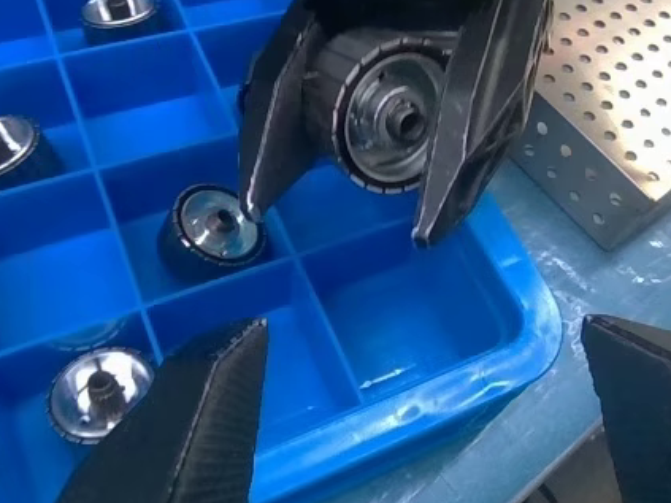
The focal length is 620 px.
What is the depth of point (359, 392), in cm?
18.9
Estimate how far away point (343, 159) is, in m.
0.155
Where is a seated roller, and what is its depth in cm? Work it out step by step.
Location: (210, 227)
Endpoints: (175, 202), (234, 268)
Apparent size = sqrt((234 - 175)**2 + (268 - 202)**2) = 89 px
Real size ~ 3.1 cm
Distance from the camera = focal length * real size / apparent size = 620 * 3.1 / 89 = 21.6 cm
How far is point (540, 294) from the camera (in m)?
0.194
